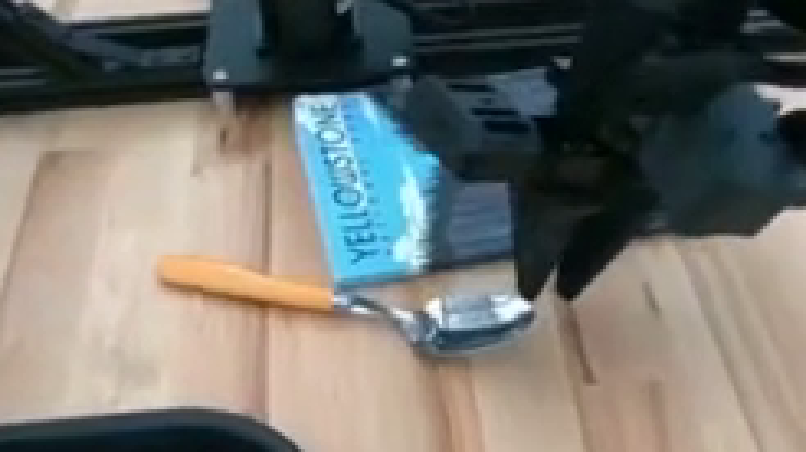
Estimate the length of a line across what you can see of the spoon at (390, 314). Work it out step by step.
Actual size ≈ 16.0 cm
Opposite edges: (208, 294), (527, 330)
Size in the image = √((527 - 208)² + (330 - 294)²) = 321 px
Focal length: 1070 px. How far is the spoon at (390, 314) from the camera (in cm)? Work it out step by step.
Distance from the camera = focal length · actual size / size in the image = 1070 · 16.0 / 321 = 53.3 cm
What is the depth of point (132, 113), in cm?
65.6
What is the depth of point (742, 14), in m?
0.40
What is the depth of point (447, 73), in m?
0.66
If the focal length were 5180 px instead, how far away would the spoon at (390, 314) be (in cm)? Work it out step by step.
Distance from the camera = focal length · actual size / size in the image = 5180 · 16.0 / 321 = 258.2 cm
